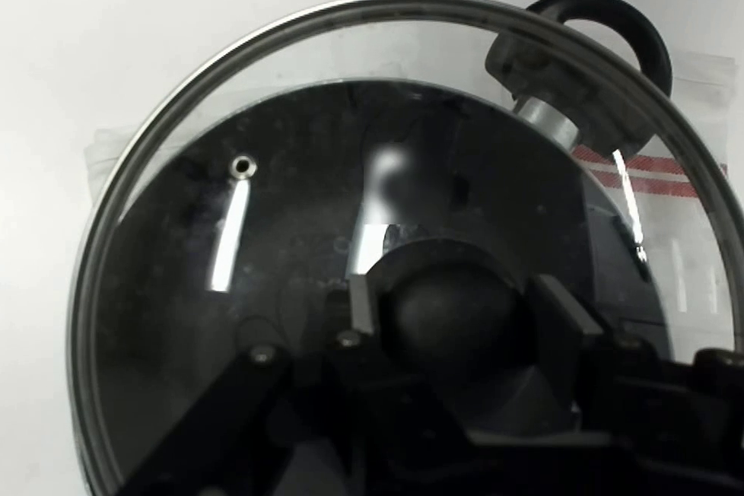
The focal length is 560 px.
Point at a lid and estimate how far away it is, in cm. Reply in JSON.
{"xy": [418, 129], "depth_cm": 22.5}
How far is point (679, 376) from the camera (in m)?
0.121
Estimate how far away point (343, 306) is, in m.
0.147
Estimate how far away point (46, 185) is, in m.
0.333
